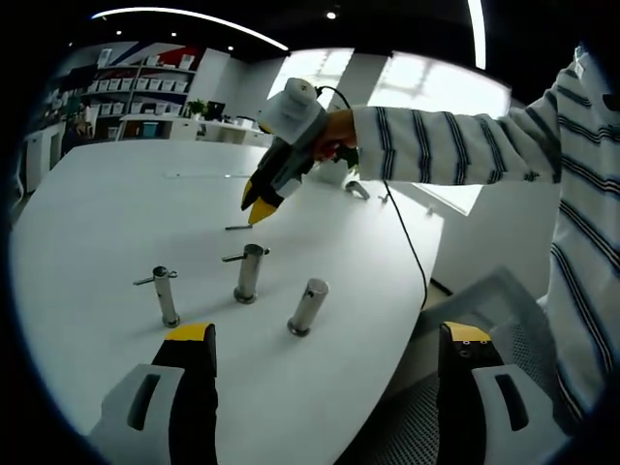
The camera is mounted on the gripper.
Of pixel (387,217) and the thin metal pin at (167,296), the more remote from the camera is pixel (387,217).
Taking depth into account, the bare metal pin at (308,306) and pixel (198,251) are 0.17 metres apart.
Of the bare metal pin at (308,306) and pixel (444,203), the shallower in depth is the bare metal pin at (308,306).
